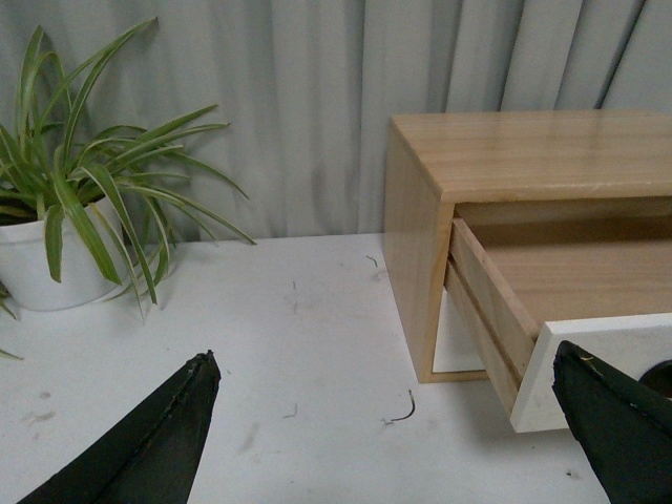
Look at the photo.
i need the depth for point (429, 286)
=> 35 cm
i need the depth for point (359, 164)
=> 61 cm
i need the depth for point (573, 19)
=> 50 cm
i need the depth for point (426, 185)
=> 35 cm
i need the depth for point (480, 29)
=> 52 cm
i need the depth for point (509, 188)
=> 31 cm
